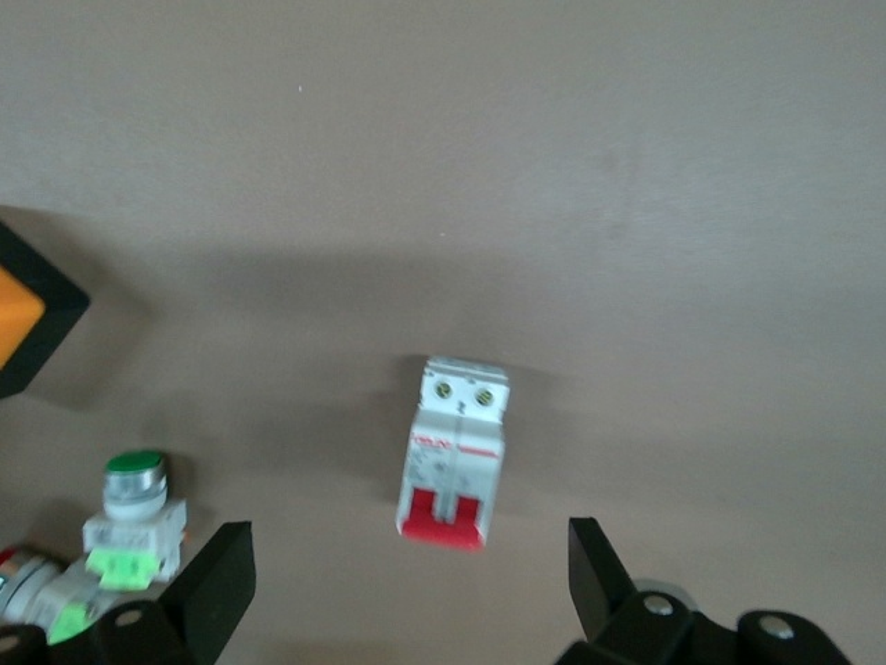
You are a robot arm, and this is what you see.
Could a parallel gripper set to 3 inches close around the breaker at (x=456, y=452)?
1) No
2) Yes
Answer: 2
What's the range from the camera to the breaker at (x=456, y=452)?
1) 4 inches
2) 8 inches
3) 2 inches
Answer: 2
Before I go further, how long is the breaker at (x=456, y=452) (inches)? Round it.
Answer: 3 inches.
